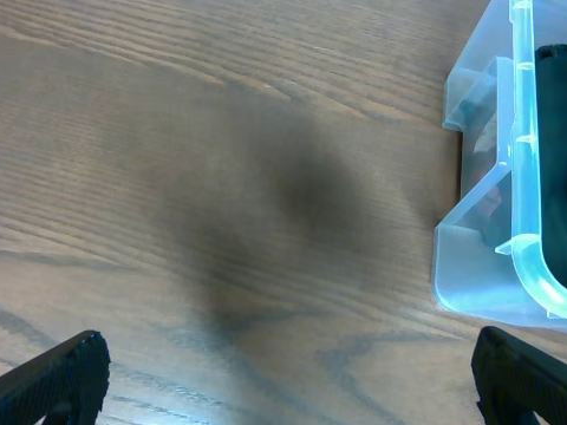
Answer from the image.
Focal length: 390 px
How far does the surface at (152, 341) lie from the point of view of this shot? 27.2 cm.
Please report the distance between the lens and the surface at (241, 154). 33.2 cm.
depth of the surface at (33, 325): 26.8 cm.
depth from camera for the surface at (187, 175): 32.0 cm.
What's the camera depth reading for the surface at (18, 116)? 32.3 cm.
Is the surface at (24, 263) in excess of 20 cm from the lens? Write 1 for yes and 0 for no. 1
